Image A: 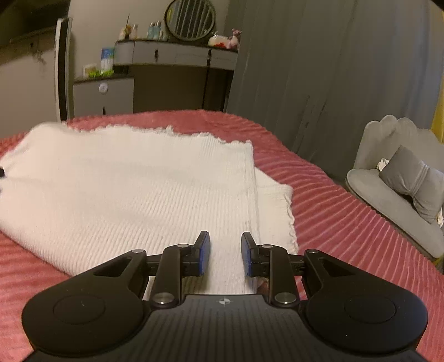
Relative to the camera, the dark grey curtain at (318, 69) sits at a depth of 0.822m.
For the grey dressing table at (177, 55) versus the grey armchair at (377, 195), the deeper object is the grey dressing table.
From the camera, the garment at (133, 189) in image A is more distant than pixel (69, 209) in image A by 0.041m.
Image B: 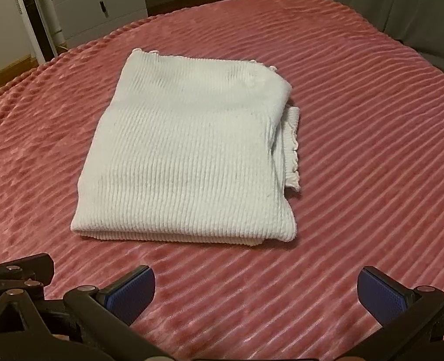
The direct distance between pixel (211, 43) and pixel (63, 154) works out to 0.276m.
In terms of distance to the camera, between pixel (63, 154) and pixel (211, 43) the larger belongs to pixel (211, 43).
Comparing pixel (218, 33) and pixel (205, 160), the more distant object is pixel (218, 33).
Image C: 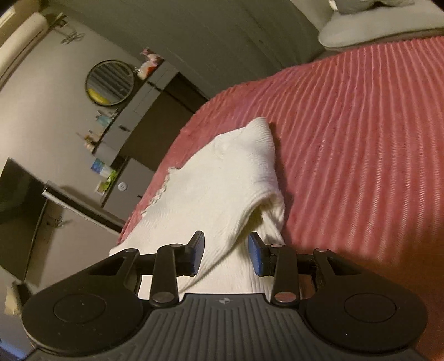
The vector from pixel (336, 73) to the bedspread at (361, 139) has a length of 0.131m.
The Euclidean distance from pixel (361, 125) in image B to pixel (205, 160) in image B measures 0.192m.
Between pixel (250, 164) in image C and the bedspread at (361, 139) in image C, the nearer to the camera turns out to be the bedspread at (361, 139) in image C.
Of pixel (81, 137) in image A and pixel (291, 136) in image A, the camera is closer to pixel (81, 137) in image A.
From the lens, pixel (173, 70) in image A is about 1.371m away.
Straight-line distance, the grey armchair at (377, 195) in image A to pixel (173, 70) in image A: 1.525m.
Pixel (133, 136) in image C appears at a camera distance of 1.455m.
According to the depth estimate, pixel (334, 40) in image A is 0.694m from the camera.
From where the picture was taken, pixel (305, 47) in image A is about 0.829m away.
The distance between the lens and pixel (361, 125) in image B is 0.351m.
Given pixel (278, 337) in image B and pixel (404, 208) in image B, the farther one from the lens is pixel (404, 208) in image B.
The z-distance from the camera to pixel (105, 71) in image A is 0.996m.
